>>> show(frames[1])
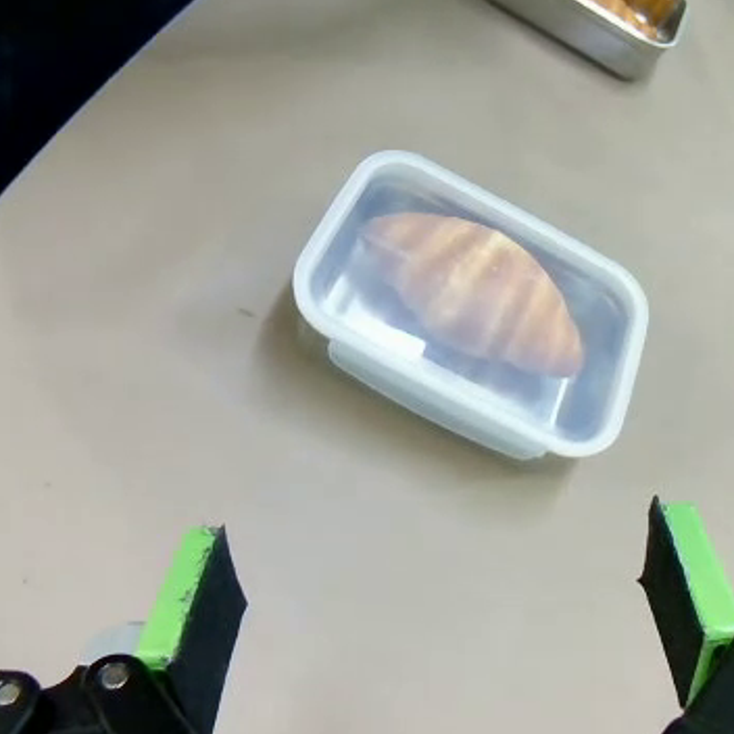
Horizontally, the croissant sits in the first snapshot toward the right.
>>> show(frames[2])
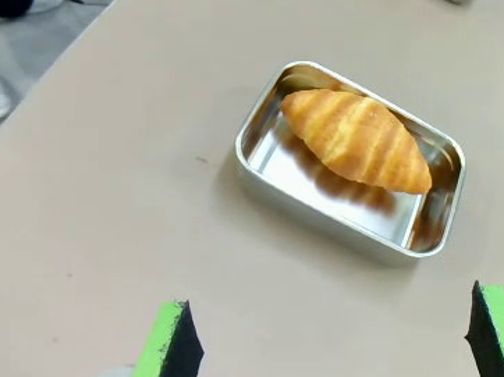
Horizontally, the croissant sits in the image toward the right.
